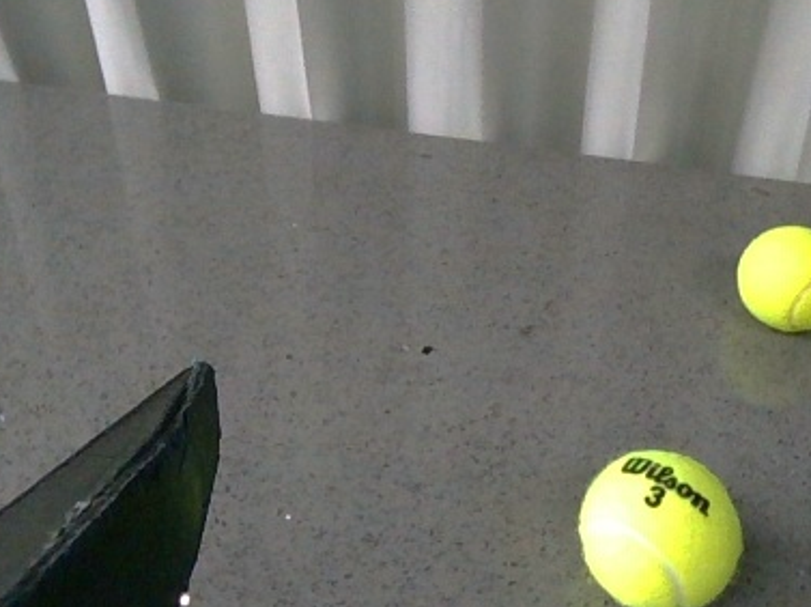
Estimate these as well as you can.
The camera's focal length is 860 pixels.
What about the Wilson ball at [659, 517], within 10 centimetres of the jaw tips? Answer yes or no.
No
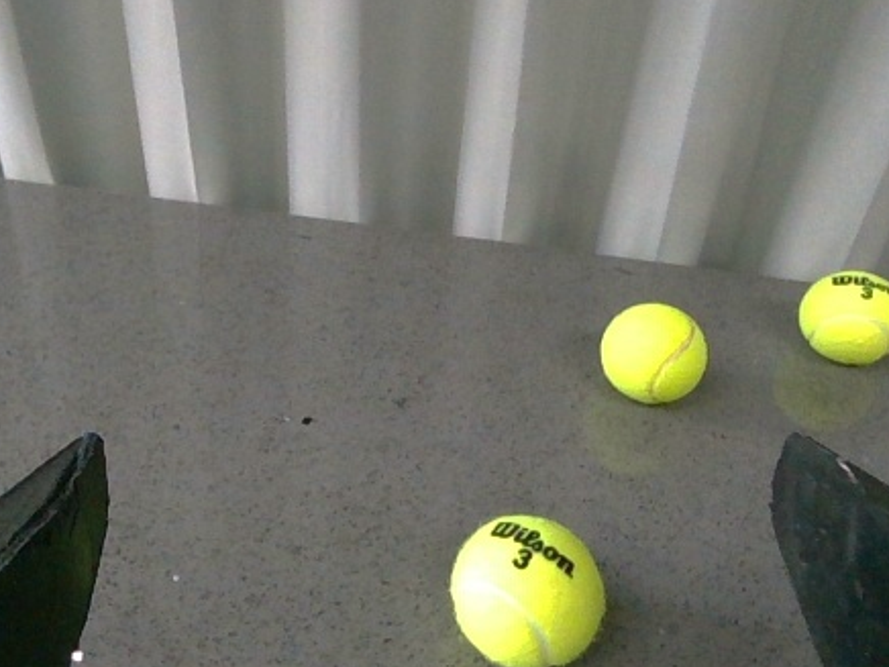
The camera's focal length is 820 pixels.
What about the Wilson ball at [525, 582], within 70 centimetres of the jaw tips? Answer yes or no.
Yes
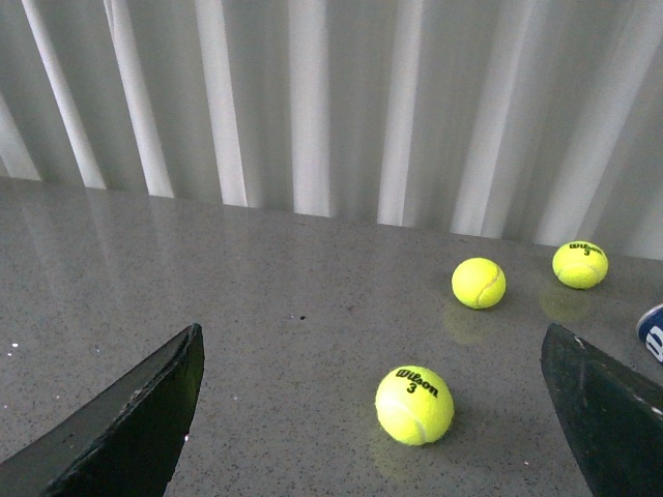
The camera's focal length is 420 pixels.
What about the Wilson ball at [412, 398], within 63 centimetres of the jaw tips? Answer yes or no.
Yes
